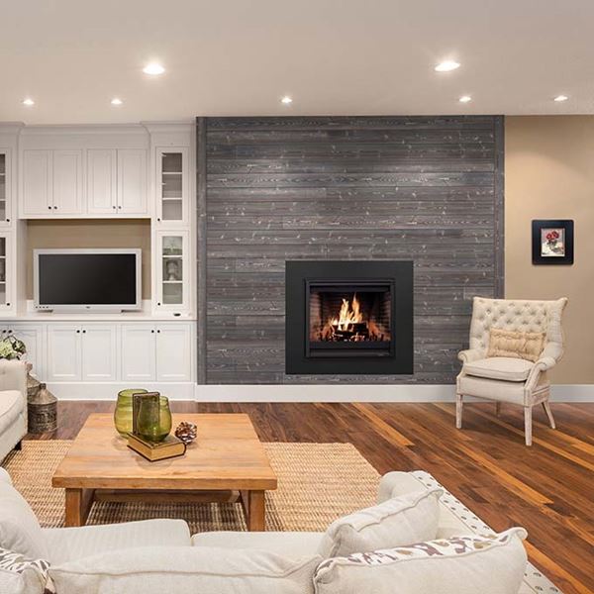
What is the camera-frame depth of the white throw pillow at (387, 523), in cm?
113.0
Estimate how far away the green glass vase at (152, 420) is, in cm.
265.4
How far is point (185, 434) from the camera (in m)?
2.863
